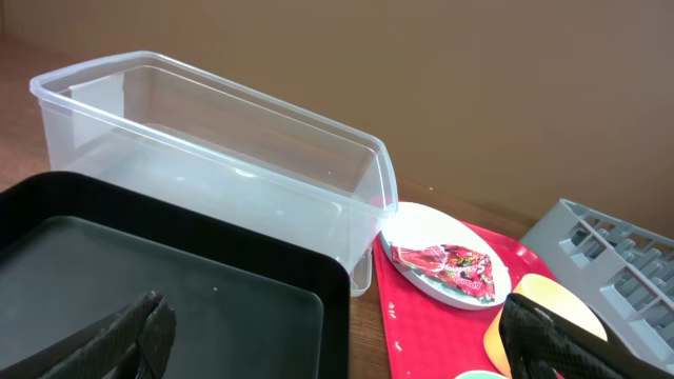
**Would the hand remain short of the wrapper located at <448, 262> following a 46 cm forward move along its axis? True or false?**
false

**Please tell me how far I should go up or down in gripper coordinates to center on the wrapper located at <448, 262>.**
down 17.3 cm

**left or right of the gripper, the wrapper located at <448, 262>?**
right

